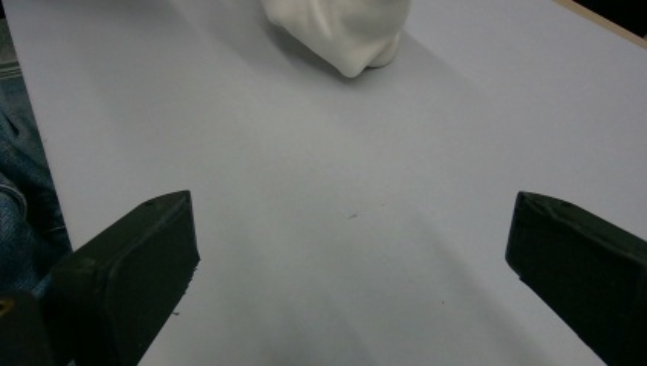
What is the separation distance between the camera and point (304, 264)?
15.3 cm

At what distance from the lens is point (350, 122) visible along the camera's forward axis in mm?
215

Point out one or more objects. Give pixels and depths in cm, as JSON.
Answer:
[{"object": "cloth", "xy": [344, 38], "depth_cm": 21.8}]

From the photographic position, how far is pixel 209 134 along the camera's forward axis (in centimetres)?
19.3

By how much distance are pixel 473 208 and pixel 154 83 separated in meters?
0.211

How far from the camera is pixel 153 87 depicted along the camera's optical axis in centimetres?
21.2

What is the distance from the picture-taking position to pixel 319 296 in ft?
0.475

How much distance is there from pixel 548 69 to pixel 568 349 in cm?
24.2

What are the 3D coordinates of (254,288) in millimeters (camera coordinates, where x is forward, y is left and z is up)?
(143, 30, -46)

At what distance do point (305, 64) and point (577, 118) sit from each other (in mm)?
210

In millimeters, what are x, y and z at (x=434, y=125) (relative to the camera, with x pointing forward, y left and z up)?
(224, -75, 38)

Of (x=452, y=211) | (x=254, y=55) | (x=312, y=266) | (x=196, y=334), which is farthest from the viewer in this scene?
(x=254, y=55)

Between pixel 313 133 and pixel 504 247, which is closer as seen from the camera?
pixel 504 247

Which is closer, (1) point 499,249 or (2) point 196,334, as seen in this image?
(2) point 196,334

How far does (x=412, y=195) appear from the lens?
0.185 metres

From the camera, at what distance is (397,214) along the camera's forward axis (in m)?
0.176

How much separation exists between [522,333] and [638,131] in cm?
20.8

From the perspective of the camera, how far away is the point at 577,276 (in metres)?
0.073
